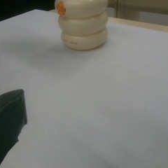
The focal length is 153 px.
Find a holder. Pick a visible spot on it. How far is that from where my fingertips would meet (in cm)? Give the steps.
Where the fingertips would meet: pixel (97, 92), depth ~ 11.2 cm
Holder: pixel (83, 26), depth ~ 28.6 cm
Forward = object depth - fingertip depth = 28.6 - 11.2 = 17.4 cm
Right of the fingertips ~ -1.2 cm
Down from the fingertips ~ -11.5 cm
Total distance = sqrt(forward**2 + right**2 + down**2) = sqrt(17.4**2 + (-1.2)**2 + (-11.5)**2) = 20.9 cm
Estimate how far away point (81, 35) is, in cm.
30.0
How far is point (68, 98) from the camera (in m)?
0.22
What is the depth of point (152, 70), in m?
0.26
